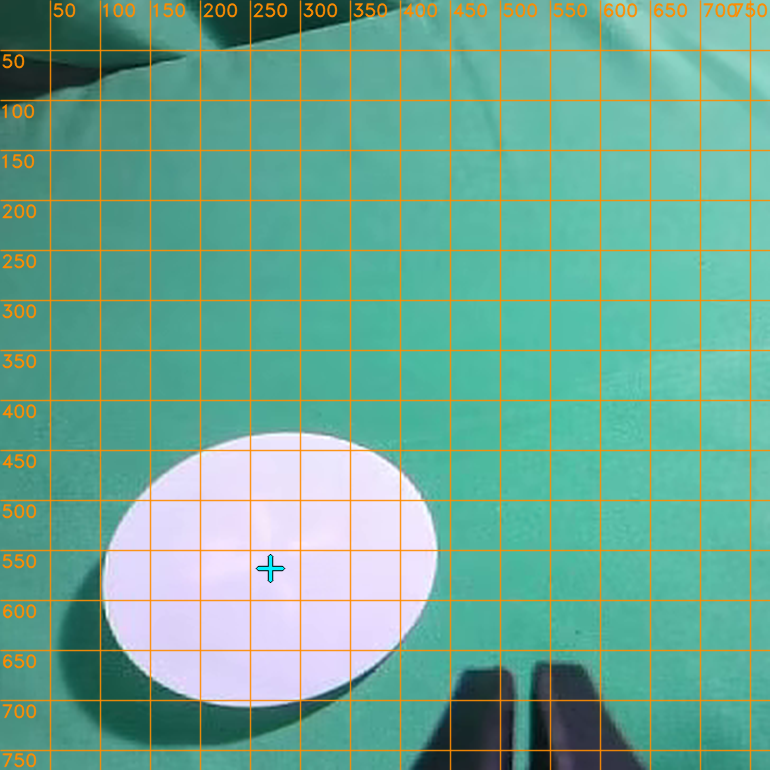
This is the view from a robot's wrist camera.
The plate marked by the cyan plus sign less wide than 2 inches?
no
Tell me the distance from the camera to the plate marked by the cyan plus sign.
14.9 inches
